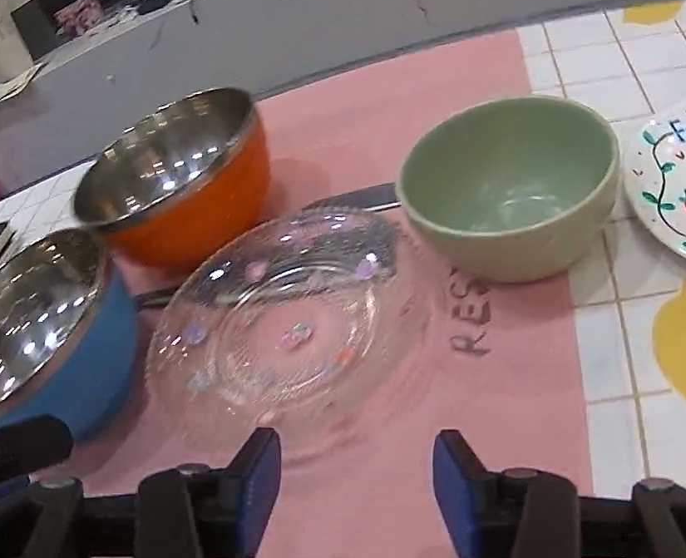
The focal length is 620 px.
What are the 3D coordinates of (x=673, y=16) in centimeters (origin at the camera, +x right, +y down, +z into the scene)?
(23.6, -19.1, 37.5)

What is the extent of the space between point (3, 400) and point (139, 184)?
0.178 meters

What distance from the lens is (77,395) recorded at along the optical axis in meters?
0.268

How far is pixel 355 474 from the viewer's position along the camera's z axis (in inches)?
9.26

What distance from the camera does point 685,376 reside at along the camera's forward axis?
0.207 m

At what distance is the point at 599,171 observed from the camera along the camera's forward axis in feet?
0.818

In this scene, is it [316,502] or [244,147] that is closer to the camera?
[316,502]

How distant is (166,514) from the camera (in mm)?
79

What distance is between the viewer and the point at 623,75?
0.350m

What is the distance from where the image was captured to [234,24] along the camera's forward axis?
4.560ft

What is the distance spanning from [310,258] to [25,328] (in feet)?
0.547

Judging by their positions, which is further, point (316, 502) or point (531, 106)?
point (531, 106)

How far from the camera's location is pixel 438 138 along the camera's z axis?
0.286m

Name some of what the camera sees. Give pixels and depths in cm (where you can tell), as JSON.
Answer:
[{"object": "blue bowl", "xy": [37, 334], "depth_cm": 31.7}, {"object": "glass plate", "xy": [286, 330]}]

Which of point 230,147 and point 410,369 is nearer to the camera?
point 410,369

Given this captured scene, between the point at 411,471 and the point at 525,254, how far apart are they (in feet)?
0.306

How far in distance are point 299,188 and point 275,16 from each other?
113.4cm

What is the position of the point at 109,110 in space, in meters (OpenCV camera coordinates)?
(-0.638, -0.462, 1.580)
